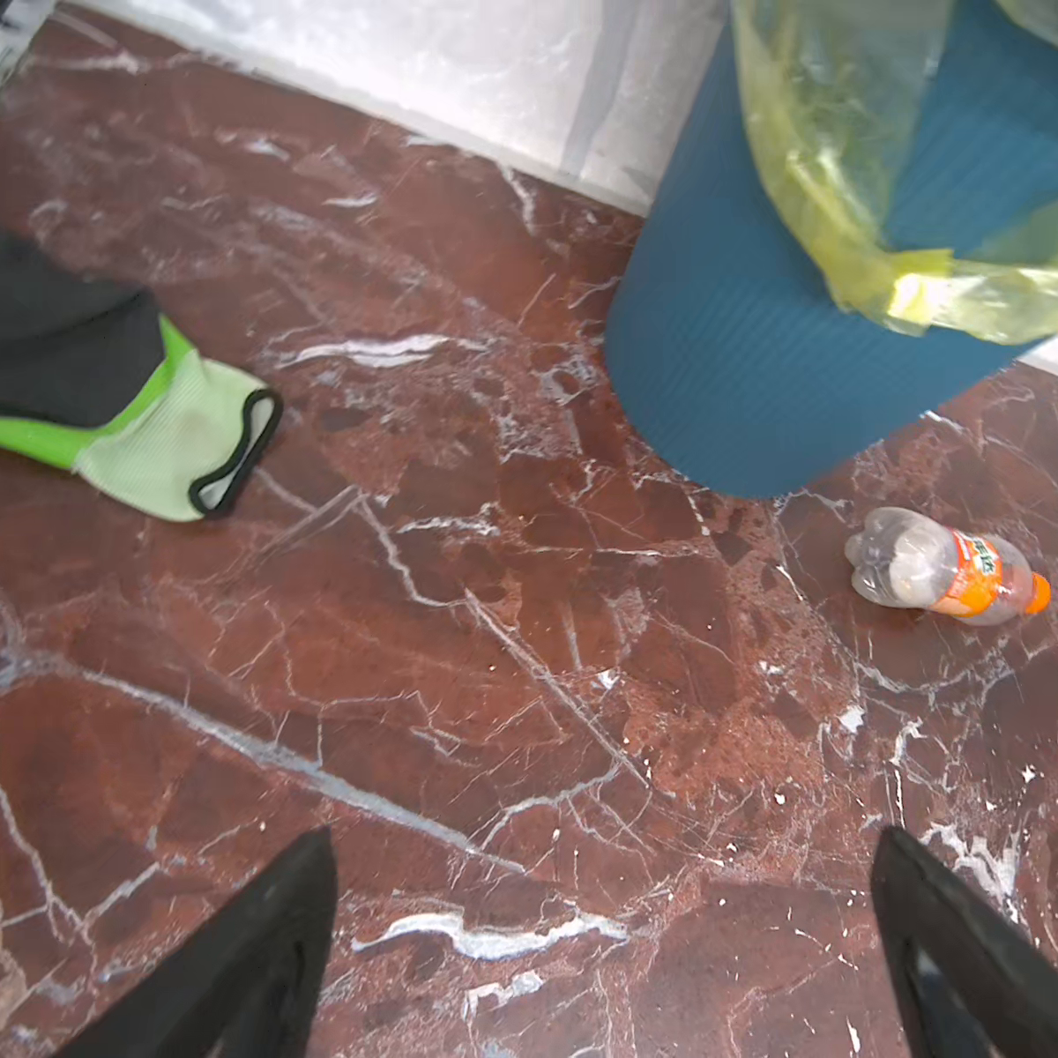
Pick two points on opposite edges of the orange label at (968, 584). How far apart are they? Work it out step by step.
Actual size ≈ 5.2 cm
Edge pixels: (959, 617), (983, 539)
Size in pixels = √((983 - 959)² + (617 - 539)²) = 82 px
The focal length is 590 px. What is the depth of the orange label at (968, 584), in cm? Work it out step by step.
Distance from the camera = focal length × actual size / size in pixels = 590 × 5.2 / 82 = 37.4 cm
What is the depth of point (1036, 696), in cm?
46.1
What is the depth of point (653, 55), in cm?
43.2
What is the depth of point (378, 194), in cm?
40.2
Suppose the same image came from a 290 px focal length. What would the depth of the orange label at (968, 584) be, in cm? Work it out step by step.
Distance from the camera = focal length × actual size / size in pixels = 290 × 5.2 / 82 = 18.4 cm
